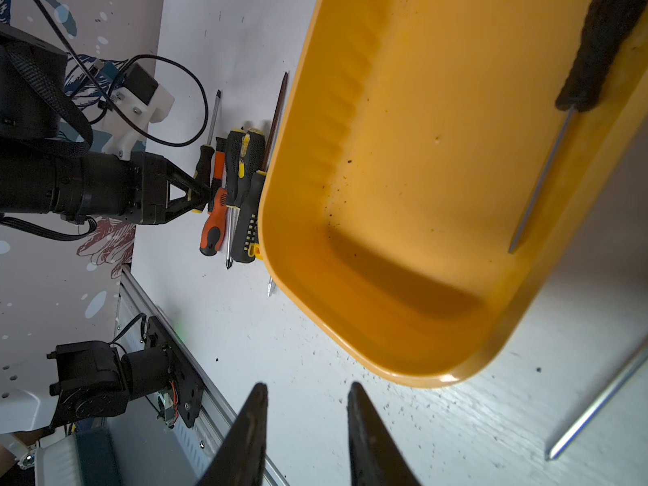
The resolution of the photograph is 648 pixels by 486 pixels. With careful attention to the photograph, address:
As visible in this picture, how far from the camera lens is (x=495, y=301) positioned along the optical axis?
0.540 feet

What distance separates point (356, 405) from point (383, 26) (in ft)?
0.730

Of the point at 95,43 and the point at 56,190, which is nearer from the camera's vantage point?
the point at 56,190

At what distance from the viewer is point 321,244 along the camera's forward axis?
22.7 cm

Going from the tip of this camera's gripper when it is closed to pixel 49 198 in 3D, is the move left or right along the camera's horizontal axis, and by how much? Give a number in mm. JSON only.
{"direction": "left", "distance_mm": 207}

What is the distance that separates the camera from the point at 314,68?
0.175 metres

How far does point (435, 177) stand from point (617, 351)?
0.119 meters

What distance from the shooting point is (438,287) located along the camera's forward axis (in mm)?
185

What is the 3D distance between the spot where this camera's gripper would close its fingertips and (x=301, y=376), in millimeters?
175

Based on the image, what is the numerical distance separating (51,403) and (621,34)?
0.517m

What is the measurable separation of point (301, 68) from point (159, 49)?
1.602ft

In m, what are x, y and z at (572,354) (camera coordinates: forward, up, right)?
(0.149, -0.053, 0.125)

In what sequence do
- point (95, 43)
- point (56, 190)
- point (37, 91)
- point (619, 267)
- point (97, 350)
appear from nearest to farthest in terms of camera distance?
point (619, 267) < point (37, 91) < point (56, 190) < point (97, 350) < point (95, 43)

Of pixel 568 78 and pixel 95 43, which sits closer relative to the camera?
pixel 568 78

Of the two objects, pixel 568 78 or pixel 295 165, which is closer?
pixel 568 78

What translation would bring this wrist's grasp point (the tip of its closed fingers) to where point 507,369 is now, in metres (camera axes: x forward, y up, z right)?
(0.070, -0.017, 0.111)

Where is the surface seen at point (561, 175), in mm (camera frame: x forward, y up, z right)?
(147, 32, 118)

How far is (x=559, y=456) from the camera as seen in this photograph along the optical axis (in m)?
0.151

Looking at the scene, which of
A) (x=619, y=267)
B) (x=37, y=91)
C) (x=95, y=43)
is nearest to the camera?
(x=619, y=267)

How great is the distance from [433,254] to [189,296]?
34.4 centimetres

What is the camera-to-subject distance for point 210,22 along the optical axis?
0.373m

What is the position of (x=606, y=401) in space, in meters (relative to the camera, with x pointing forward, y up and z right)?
(0.141, -0.070, 0.133)

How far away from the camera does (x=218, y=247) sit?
1.099 ft

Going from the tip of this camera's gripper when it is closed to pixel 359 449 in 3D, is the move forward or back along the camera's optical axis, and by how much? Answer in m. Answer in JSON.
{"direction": "back", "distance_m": 0.019}

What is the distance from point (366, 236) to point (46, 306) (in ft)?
2.191

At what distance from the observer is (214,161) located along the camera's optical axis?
33.4cm

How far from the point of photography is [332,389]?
235 mm
